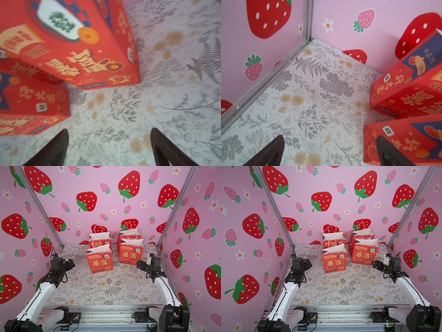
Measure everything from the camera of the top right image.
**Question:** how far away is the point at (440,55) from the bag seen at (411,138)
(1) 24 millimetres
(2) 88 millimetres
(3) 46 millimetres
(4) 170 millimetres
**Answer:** (4) 170 millimetres

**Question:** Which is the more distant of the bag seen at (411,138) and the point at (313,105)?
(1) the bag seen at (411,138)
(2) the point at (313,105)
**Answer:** (2) the point at (313,105)

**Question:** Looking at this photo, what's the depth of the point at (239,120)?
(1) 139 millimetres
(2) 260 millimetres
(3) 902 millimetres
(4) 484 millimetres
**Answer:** (2) 260 millimetres

